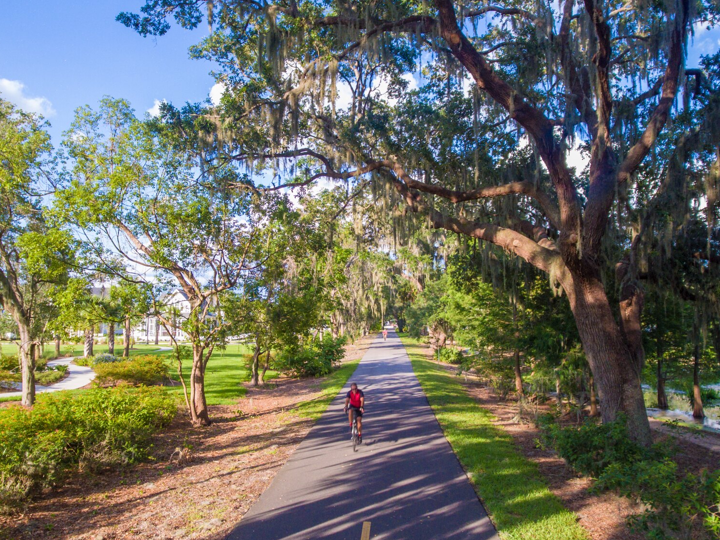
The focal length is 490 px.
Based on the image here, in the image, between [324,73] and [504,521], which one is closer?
[504,521]

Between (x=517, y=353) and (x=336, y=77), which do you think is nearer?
(x=336, y=77)

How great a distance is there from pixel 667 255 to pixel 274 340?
10.4m

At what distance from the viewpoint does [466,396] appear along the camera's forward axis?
18.6 metres

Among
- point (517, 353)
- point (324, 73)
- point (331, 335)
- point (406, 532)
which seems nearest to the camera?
point (406, 532)

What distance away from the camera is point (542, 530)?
6076 millimetres

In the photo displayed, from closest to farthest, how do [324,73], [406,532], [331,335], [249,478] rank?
[406,532]
[249,478]
[324,73]
[331,335]

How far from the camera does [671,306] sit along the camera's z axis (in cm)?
1265

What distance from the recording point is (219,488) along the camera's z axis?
8.09 m

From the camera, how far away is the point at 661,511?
527cm

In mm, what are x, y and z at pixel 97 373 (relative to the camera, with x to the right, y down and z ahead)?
(-12184, 4783, 22319)

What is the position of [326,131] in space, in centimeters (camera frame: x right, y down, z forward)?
(-85, -341, 1198)

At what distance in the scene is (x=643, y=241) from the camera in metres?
9.52

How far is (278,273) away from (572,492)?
8912 millimetres

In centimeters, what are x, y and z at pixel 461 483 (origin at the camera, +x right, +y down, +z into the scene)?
(157, 333, 785)

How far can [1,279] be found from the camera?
14.8m

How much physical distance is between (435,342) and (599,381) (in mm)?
33996

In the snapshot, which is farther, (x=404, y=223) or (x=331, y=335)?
(x=331, y=335)

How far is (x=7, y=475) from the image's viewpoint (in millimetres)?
6844

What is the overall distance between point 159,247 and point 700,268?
12.2 m

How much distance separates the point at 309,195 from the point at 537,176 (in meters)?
7.19

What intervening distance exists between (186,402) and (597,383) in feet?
38.1

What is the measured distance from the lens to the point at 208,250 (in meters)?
13.1
